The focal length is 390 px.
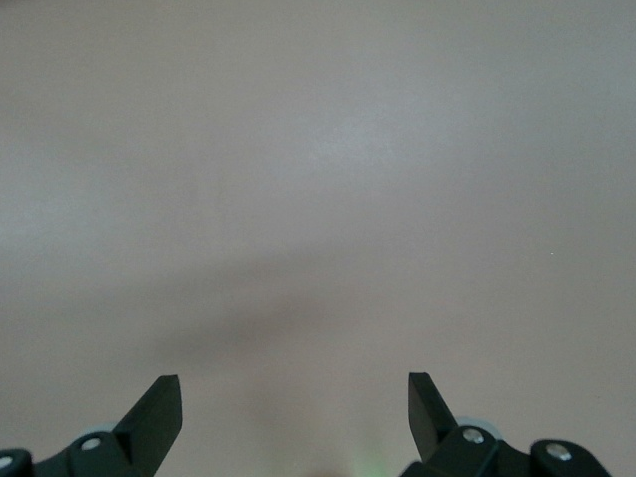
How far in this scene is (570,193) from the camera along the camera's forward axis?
0.644 metres

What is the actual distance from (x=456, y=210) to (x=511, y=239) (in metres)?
0.109

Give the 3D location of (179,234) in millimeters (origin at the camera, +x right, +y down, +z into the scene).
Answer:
(-235, -7, 658)

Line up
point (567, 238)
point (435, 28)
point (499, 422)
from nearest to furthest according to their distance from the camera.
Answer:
point (435, 28), point (567, 238), point (499, 422)

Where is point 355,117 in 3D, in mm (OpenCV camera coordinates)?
(61, -198, 631)

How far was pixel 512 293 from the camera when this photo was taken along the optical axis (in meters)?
0.668

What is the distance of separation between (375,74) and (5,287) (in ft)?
2.391

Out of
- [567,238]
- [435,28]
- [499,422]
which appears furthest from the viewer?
[499,422]

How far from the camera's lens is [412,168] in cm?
64.1

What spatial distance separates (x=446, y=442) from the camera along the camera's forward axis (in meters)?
0.101

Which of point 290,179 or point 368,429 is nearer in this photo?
point 290,179

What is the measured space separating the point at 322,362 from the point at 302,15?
0.580m

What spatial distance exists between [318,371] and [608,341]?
0.519 metres

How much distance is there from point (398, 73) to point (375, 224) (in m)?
0.247

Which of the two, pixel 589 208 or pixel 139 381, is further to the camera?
pixel 139 381

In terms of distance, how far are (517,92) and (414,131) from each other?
0.178 metres

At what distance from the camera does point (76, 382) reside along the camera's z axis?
27.30 inches

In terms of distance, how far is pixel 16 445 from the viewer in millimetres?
709

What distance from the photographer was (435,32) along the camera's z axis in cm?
61.3

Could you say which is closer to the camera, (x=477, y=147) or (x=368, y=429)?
(x=477, y=147)

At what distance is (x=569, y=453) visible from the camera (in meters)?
0.094

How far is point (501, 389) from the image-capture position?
2.267ft

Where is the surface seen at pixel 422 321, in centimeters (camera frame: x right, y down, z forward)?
(18.3, 14.5, 67.5)
